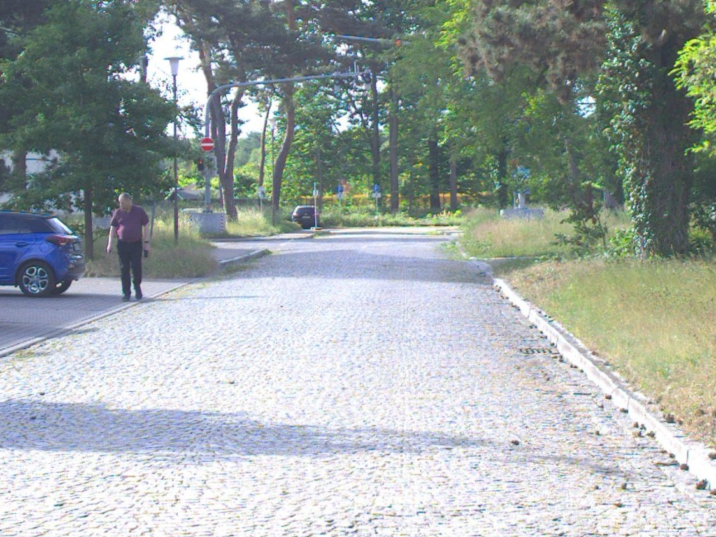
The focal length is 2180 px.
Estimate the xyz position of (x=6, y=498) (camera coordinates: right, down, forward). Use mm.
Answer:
(-1817, 1182, 11307)

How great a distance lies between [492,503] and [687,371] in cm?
634

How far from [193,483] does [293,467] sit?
865 millimetres

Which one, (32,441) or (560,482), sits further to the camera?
(32,441)

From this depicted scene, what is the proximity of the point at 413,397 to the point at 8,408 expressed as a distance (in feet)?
10.3

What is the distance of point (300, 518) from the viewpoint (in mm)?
10433

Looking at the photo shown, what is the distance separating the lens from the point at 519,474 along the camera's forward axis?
12.3m

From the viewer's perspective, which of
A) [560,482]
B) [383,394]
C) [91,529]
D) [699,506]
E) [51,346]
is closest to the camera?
[91,529]

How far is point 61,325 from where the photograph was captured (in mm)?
28823

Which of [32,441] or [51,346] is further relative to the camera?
[51,346]

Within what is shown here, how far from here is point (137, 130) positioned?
49.4m

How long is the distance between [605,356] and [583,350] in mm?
2014

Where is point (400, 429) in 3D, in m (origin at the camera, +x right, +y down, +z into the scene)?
(0.29, 1.07, 14.60)

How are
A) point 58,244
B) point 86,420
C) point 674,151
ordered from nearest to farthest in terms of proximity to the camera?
point 86,420, point 674,151, point 58,244

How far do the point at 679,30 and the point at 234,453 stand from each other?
20.3 meters

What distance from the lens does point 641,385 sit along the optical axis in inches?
693

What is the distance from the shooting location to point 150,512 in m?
10.7

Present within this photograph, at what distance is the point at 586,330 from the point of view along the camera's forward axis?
2457cm

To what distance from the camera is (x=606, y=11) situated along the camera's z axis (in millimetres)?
31606

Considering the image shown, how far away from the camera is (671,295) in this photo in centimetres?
2393

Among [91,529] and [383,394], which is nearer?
[91,529]

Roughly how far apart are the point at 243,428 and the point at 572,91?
2541 centimetres

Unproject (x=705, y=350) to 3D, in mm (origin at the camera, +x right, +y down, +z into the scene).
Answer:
(2899, 675, 18250)
